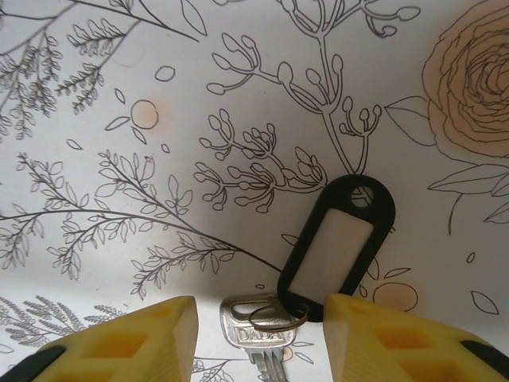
> Suppose the black tag at x=351, y=220 stays put and the silver key at x=264, y=346 gets nudged away from it. Seen from the camera, does the silver key at x=264, y=346 slide left or right?
left
> Which direction, right or left as seen by the camera, moves the silver key at x=264, y=346 horizontally farther from the black tag at x=351, y=220?
left
